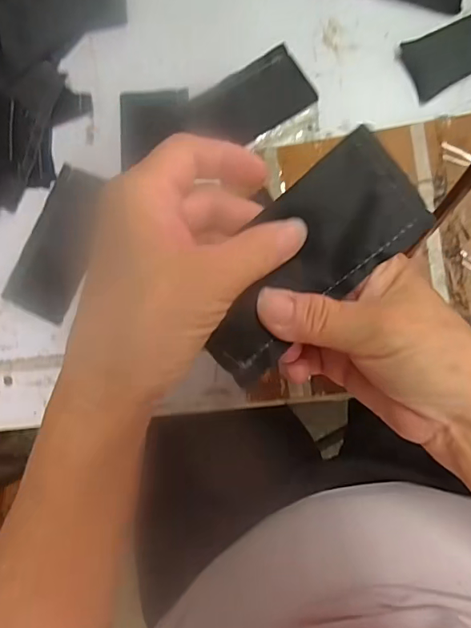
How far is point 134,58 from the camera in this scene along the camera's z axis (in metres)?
0.374

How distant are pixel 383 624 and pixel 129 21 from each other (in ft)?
1.457

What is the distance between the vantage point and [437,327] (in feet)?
0.649

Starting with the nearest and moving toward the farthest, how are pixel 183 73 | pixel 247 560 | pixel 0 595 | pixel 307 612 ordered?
pixel 0 595
pixel 307 612
pixel 247 560
pixel 183 73

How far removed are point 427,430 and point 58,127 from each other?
337 mm

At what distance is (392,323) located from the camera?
19.4 centimetres

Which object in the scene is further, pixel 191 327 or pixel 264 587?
pixel 264 587

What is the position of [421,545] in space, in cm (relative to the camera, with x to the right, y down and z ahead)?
(11.5, 14.3, 29.5)

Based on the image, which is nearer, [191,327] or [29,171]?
[191,327]

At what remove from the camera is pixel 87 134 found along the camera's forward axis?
0.375 metres

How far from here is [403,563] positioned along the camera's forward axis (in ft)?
0.943

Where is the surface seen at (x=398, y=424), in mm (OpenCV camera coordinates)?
(76, 52, 222)

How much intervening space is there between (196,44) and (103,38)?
0.075 meters

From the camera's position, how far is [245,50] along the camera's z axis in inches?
14.20

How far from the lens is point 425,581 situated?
275 mm

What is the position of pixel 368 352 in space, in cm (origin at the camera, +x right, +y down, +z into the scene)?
(5.5, 1.6, 19.7)

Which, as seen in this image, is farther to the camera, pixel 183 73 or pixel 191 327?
pixel 183 73

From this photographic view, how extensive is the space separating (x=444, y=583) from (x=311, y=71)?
1.137 feet

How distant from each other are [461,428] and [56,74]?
37.0 centimetres

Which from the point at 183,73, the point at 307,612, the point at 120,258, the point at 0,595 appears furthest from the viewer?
the point at 183,73

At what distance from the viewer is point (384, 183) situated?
20.7cm

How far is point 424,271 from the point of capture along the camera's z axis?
322 mm

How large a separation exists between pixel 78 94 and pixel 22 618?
1.129ft
